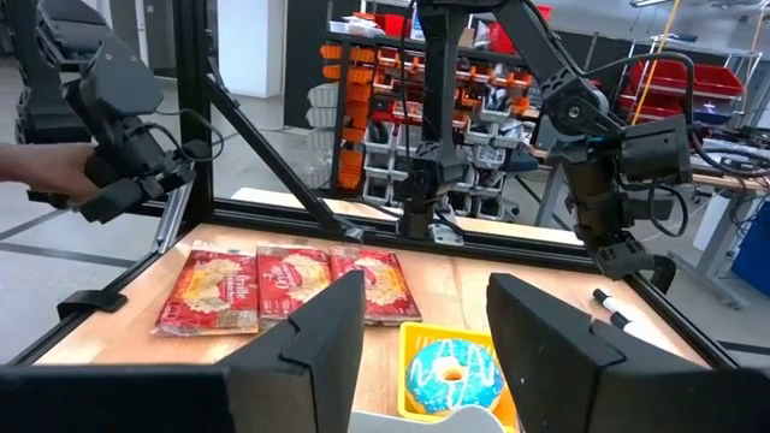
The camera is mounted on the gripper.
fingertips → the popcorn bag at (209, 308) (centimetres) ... 38.4
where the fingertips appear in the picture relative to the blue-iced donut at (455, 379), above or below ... above
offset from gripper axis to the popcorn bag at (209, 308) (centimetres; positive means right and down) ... [-20.5, 18.6]
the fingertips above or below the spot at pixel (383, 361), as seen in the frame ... above
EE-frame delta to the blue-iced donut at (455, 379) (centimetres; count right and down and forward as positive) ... [4.7, 18.6, 16.2]
